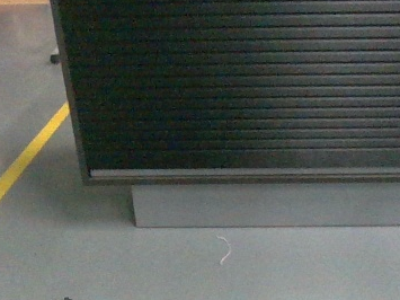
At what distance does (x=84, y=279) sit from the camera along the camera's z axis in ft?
3.102

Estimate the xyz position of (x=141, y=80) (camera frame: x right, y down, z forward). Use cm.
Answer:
(-11.6, -13.6, 92.6)

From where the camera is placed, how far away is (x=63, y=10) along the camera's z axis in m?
0.886

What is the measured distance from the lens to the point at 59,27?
0.895m

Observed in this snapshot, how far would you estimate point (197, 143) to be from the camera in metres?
0.970

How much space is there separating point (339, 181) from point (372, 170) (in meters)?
0.074

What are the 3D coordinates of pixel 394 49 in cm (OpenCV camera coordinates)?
(37.4, -19.3, 88.1)

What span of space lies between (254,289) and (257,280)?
2.9cm

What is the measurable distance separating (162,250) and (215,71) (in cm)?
41.6

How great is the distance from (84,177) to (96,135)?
0.329 ft

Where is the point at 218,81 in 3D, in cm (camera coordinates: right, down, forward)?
(3.6, -13.3, 91.9)

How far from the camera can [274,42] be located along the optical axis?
34.92 inches

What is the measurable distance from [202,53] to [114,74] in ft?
0.587

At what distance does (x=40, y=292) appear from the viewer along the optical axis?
0.912 metres

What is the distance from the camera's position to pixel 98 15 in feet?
2.901

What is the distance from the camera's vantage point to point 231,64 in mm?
905

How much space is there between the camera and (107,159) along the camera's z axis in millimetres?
999

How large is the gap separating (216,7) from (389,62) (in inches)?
13.75
